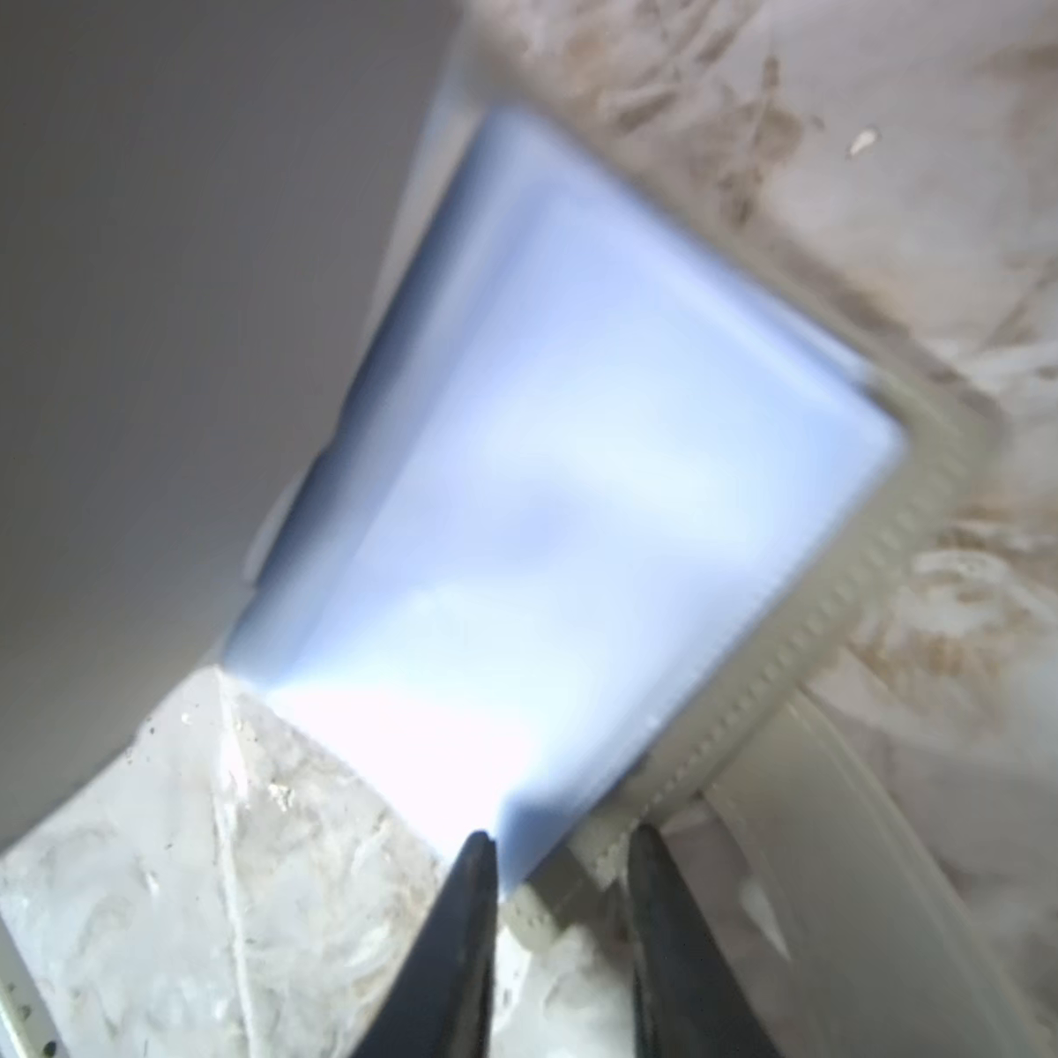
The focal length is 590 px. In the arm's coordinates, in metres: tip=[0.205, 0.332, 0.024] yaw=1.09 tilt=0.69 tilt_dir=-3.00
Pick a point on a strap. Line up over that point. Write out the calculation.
Strap: pixel (903, 982)
Going straight down, the gripper lands at: (574, 845)
Offset right in the image ≈ 0.048 m
Offset up in the image ≈ -0.009 m
Image right, in the arm's axes = (cos(yaw), sin(yaw)) = (cos(1.09), sin(1.09)) = (0.462, 0.887)
Image up, in the arm's axes = (-sin(yaw), cos(yaw)) = (-0.887, 0.462)
Move = offset right * image right + offset up * image up = 0.048 * (0.462, 0.887) + (-0.009) * (-0.887, 0.462) = (0.030, 0.038) m
Target = tip + move = (0.205, 0.332) + (0.030, 0.038) = (0.235, 0.370) m
Distance to move = sqrt(0.030^2 + 0.038^2) = 0.048 m
Lined up to begin with (within 0.02 m)? 0.048 >= 0.02, so no
